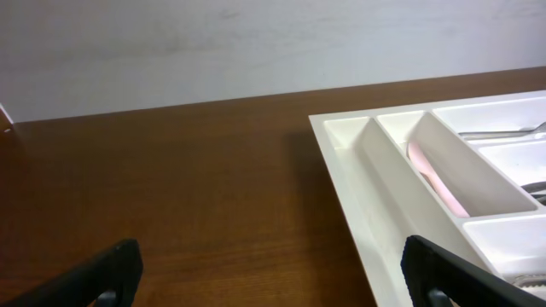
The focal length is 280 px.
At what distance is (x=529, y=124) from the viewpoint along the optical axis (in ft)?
1.377

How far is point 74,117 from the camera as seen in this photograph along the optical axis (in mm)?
603

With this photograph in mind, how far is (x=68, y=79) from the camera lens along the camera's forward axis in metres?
0.563

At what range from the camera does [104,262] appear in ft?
0.249

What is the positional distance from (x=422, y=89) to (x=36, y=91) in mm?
808

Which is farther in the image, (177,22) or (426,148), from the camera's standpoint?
(177,22)

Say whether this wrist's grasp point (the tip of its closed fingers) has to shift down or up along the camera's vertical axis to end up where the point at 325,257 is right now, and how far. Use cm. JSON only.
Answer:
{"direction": "down", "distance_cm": 7.0}

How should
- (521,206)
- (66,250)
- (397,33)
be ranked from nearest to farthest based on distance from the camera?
(521,206) < (66,250) < (397,33)

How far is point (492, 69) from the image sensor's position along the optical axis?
2.031ft

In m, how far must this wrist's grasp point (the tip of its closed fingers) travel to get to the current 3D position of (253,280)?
0.190

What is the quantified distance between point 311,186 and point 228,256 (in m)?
0.139

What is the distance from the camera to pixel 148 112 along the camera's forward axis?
592mm

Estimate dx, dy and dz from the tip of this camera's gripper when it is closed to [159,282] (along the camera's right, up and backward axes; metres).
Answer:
(-0.112, -0.092, -0.174)

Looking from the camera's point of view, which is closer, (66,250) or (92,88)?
(66,250)

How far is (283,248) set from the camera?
29.0 centimetres

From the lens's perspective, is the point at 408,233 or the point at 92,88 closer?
the point at 408,233

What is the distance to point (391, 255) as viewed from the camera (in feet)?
0.901

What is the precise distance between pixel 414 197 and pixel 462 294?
0.258m

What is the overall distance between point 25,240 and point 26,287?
78mm

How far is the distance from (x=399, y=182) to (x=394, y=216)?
4.3 centimetres

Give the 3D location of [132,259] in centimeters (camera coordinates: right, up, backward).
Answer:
(-4.7, -3.5, -9.1)

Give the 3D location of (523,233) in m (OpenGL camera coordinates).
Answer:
(0.224, -0.071, -0.247)

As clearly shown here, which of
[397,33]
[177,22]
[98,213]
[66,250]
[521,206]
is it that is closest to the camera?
[521,206]

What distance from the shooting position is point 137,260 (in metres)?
0.094

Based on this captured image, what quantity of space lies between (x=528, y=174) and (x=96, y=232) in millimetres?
535

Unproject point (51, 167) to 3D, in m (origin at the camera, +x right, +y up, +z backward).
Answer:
(-0.366, -0.022, -0.450)

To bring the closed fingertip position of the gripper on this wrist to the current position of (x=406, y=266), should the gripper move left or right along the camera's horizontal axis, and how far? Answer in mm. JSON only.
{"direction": "right", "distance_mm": 46}
